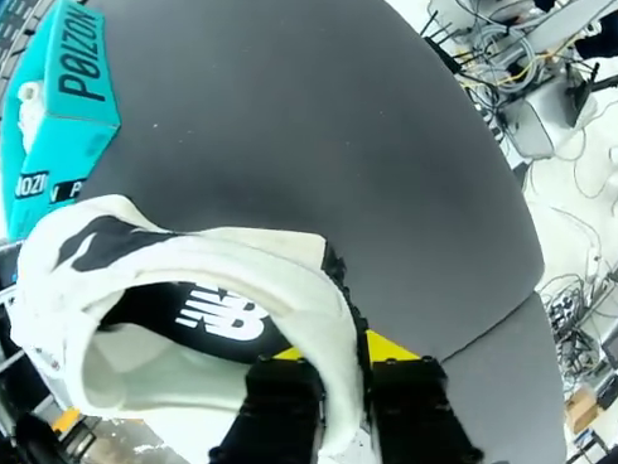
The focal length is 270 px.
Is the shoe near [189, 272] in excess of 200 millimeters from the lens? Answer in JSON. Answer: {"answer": false}
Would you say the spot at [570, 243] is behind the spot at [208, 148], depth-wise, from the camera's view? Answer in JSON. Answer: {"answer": true}
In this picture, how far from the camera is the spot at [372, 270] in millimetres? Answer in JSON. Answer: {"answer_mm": 303}
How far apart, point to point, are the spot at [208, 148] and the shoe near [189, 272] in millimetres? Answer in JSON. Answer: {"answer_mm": 262}
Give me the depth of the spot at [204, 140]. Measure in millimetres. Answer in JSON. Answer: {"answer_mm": 307}
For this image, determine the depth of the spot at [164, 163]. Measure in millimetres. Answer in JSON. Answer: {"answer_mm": 320}
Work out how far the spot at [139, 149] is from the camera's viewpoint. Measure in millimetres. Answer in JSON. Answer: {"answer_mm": 324}
